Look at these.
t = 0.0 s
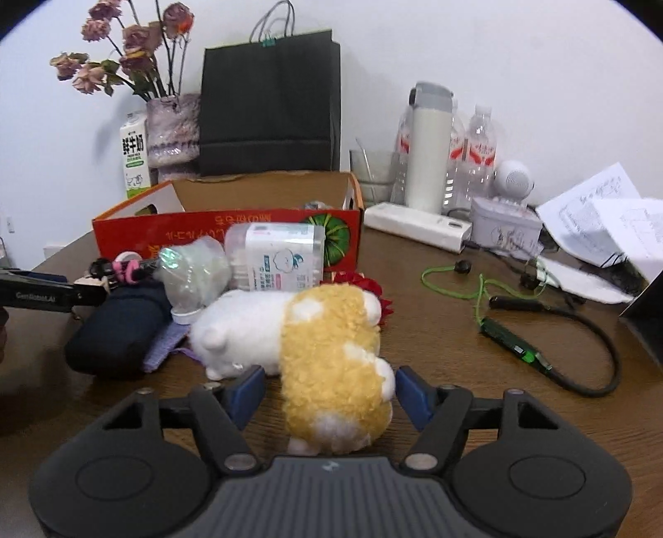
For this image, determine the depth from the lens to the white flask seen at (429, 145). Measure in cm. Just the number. 41.2
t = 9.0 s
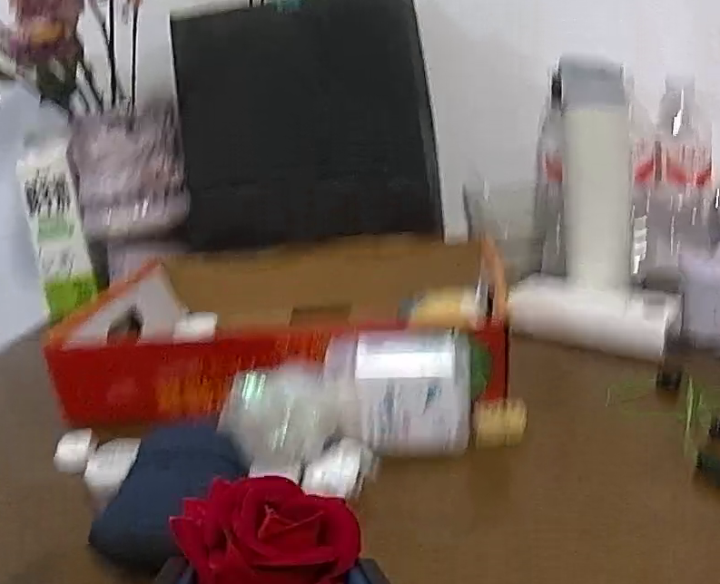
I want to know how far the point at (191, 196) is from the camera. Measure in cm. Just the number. 70.9
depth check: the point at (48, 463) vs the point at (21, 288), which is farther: point at (21, 288)
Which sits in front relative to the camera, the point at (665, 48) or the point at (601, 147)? point at (601, 147)
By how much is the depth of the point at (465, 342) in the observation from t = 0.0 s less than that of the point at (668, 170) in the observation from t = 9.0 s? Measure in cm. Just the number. 42.4
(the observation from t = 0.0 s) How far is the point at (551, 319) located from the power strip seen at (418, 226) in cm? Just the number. 21.7
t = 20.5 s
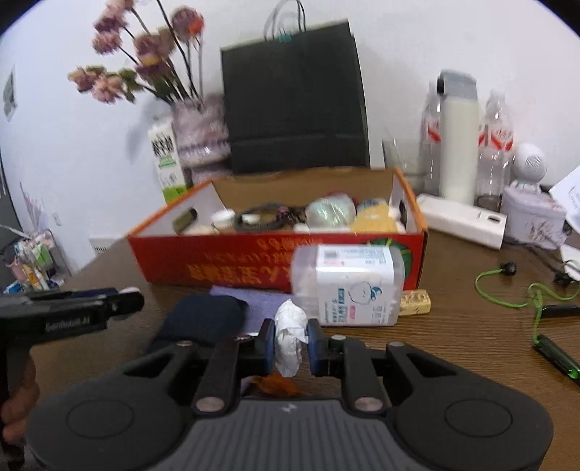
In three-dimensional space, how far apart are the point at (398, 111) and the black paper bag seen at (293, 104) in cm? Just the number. 21.5
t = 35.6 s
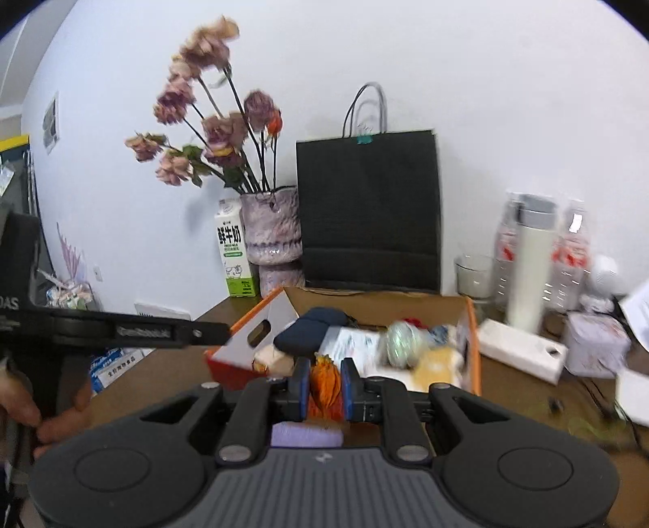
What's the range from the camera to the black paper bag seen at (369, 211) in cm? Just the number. 50.0
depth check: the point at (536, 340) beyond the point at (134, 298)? No
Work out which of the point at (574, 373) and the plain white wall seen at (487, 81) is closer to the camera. point at (574, 373)
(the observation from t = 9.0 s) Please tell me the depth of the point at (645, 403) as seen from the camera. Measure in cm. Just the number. 44.2
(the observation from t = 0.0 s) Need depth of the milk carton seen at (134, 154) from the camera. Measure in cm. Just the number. 53.2
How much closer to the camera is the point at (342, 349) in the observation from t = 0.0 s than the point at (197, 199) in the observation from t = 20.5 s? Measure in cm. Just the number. 28.2
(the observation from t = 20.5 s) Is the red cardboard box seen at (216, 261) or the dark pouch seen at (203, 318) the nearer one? dark pouch
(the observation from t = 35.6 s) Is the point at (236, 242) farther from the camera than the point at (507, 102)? Yes
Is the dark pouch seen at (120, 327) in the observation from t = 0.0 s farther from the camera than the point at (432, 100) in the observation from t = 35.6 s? No
